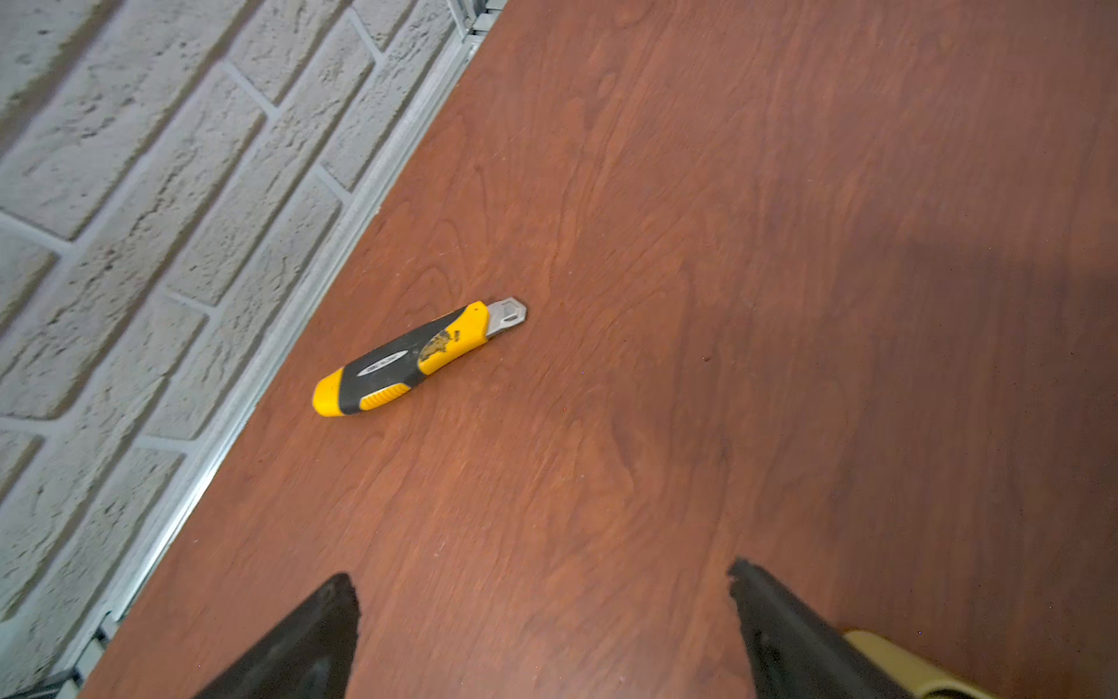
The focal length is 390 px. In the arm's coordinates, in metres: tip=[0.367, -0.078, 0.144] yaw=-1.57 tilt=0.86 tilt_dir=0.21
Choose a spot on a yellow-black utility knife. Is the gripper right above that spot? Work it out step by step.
Yellow-black utility knife: pixel (417, 358)
Going straight down, the gripper lands at: (606, 548)
Offset right in the image: about -0.121 m
Offset up in the image: about 0.111 m
Image right, in the arm's axes = (cos(yaw), sin(yaw)) = (cos(-1.57), sin(-1.57)) = (0.001, -1.000)
Image up, in the arm's axes = (-sin(yaw), cos(yaw)) = (1.000, 0.001)
Move = offset right * image right + offset up * image up = -0.121 * (0.001, -1.000) + 0.111 * (1.000, 0.001) = (0.111, 0.121) m
Target = tip + move = (0.367, -0.078) + (0.111, 0.121) = (0.478, 0.043) m
Length of the move = sqrt(0.111^2 + 0.121^2) = 0.164 m
Lined up (within 0.02 m)? 0.164 >= 0.02, so no
